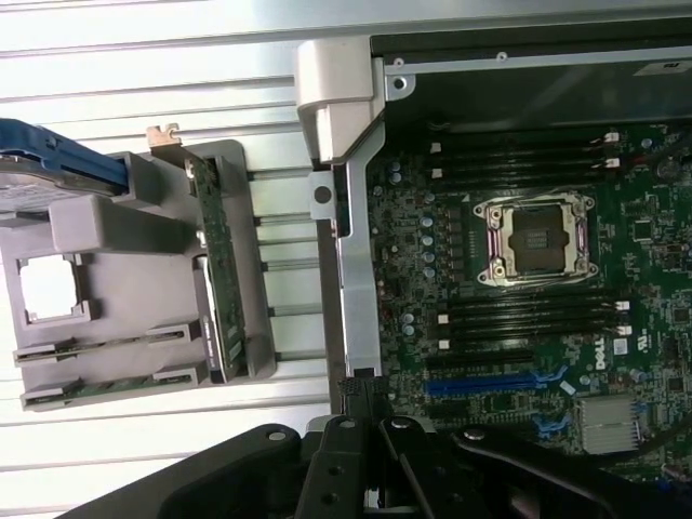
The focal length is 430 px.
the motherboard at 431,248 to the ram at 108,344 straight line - 28 cm
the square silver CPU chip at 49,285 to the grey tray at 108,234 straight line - 16 cm
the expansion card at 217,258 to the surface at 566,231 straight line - 28 cm
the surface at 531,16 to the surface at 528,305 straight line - 25 cm
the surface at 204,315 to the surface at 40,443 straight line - 23 cm
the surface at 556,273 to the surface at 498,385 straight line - 10 cm
